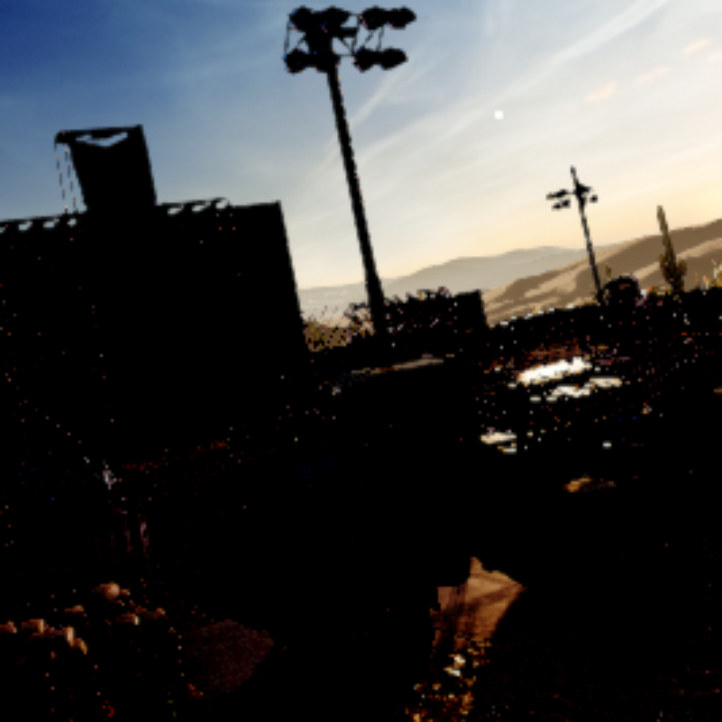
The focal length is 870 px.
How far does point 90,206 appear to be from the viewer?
38.1 metres

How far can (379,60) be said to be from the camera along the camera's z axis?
1763 centimetres

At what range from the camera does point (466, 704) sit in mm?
12211

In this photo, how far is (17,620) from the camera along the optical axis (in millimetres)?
25611

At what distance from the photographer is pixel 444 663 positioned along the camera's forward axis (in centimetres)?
1355
